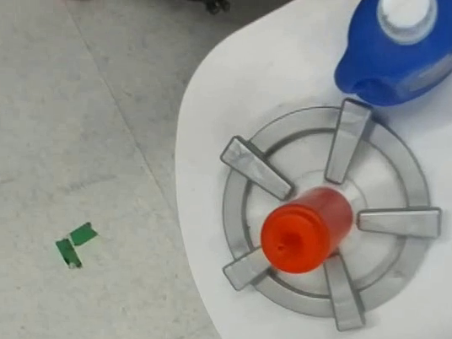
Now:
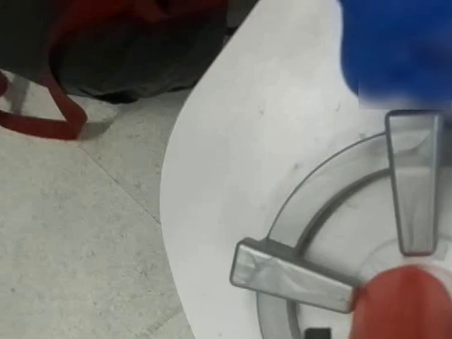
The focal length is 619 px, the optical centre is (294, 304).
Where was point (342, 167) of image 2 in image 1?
[308, 117]
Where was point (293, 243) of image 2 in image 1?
[263, 149]
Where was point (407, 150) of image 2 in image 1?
[348, 122]
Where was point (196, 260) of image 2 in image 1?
[195, 137]
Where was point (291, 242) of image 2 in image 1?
[262, 148]
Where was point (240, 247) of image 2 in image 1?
[234, 139]
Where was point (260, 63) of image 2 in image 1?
[283, 36]
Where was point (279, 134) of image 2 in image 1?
[278, 82]
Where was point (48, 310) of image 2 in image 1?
out of view
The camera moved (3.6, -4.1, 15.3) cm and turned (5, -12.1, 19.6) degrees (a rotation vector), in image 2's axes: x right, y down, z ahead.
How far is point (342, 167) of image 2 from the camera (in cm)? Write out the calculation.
Same point in image 1: (308, 117)
Lens distortion: small
With the camera's turn undone = (308, 117) rotated by (-5, 12.1, -19.6) degrees = (382, 155)
Parallax in x = 382 - 342 = 40 px
Pixels from centre = 382 - 294 = 88 px
Depth = (focal length * move right - pixels from centre * move ahead) / parallax = (619 * 3.6 - 88 * 15.3) / 40 = (2228.4 - 1346.4) / 40 = 882 / 40 = 22.1 cm
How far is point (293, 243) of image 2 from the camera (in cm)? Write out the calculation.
Same point in image 1: (263, 149)
Lens distortion: small
With the camera's turn undone = (263, 149) rotated by (-5, 12.1, -19.6) degrees = (351, 201)
Parallax in x = 351 - 293 = 58 px
Pixels from centre = 351 - 294 = 57 px
Depth = (focal length * move right - pixels from centre * move ahead) / parallax = (619 * 3.6 - 57 * 15.3) / 58 = (2228.4 - 872.1) / 58 = 1356.3 / 58 = 23.4 cm
